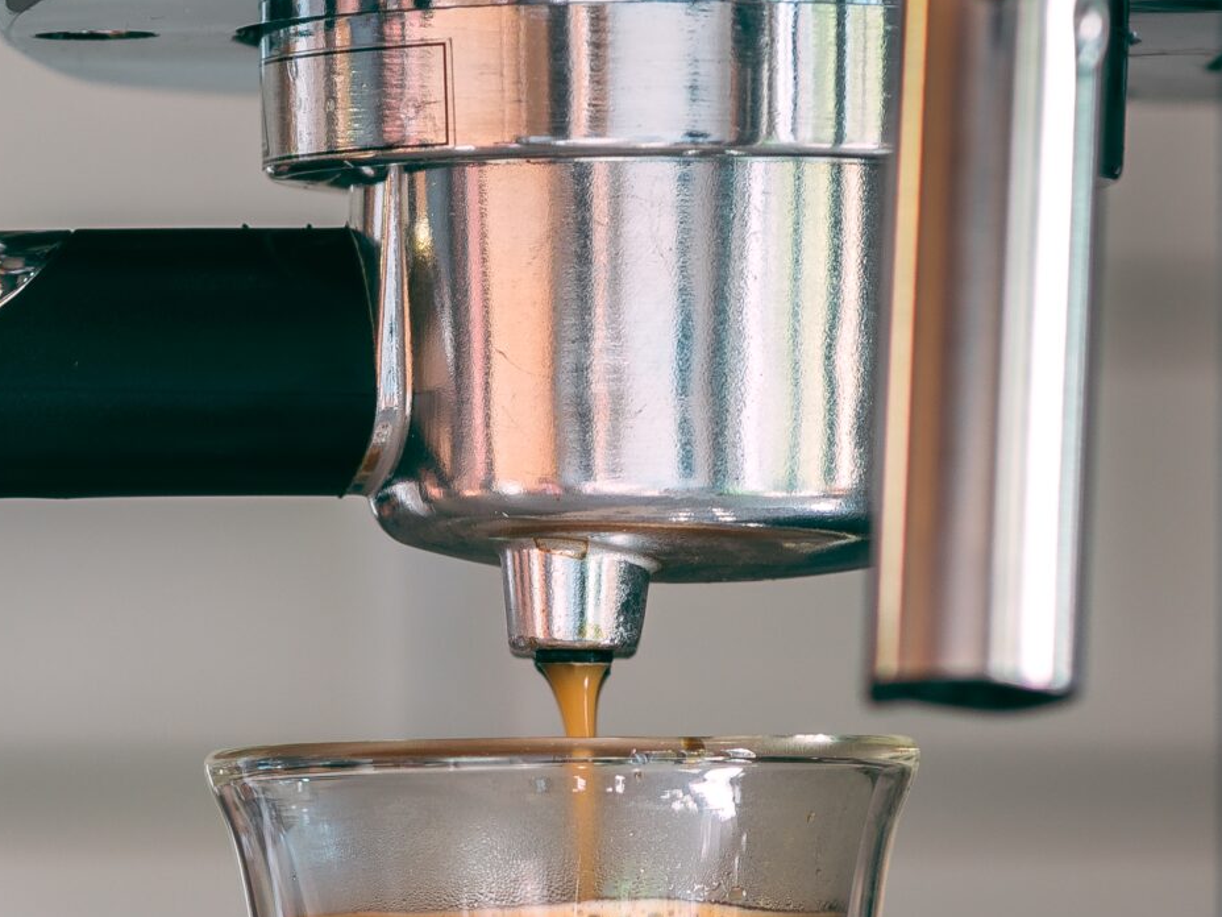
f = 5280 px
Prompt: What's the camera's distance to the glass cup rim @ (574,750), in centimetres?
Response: Around 46.7 centimetres

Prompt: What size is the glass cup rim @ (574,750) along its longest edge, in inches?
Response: Around 2.5 inches

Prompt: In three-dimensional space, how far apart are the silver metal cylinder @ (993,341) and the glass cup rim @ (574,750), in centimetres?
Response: Around 5.8 centimetres

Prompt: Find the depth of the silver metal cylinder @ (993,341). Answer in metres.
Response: Around 0.429 metres

